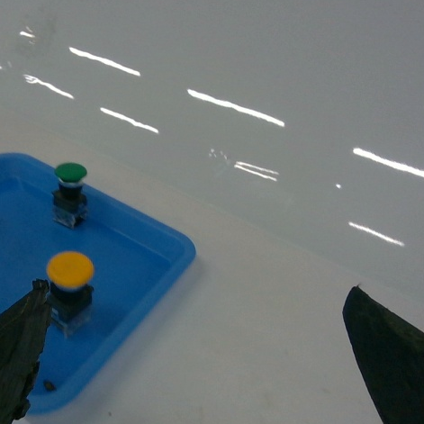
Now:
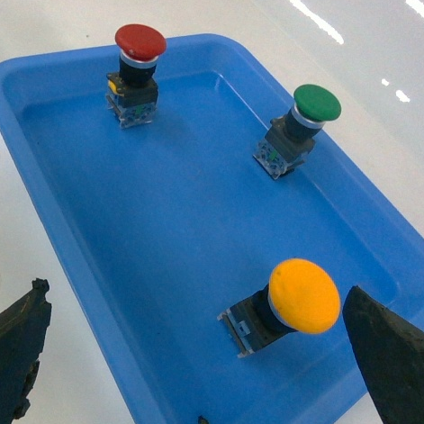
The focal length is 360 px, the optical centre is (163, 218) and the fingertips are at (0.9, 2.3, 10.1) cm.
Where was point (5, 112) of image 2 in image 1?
out of view
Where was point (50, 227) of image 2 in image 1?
out of view
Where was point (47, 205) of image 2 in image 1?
out of view
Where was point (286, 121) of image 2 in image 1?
[60, 189]
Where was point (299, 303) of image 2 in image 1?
[65, 273]
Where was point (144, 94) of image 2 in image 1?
out of view
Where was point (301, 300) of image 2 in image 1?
[66, 270]
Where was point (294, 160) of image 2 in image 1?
[78, 211]
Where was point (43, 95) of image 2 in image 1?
out of view
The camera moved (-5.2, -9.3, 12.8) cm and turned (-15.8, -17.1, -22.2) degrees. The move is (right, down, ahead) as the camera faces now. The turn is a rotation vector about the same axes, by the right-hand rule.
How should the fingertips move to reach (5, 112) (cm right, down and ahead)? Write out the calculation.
Match in image 1: out of view, so can't triangulate
Estimated depth ≈ 25.5 cm
Right of the camera = (x − centre x) × depth ÷ focal length = (5 − 163) × 25.5 ÷ 360 = -11.2 cm
Down from the camera = (y − centre y) × depth ÷ focal length = (112 − 218) × 25.5 ÷ 360 = -7.5 cm
From the fingertips = (right, down, depth) − fingertips = (-11.2, -7.5, 25.5) − (0.9, 2.3, 10.1) = (-12.1, -9.8, 15.4) cm
Between the fingers? no
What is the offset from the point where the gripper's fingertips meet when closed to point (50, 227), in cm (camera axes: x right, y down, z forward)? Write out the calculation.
Match in image 1: out of view, so can't triangulate
Estimated depth ≈ 21.4 cm
Right of the camera = (x − centre x) × depth ÷ focal length = (50 − 163) × 21.4 ÷ 360 = -6.7 cm
Down from the camera = (y − centre y) × depth ÷ focal length = (227 − 218) × 21.4 ÷ 360 = 0.5 cm
From the fingertips = (right, down, depth) − fingertips = (-6.7, 0.5, 21.4) − (0.9, 2.3, 10.1) = (-7.6, -1.8, 11.3) cm
Between the fingers? no
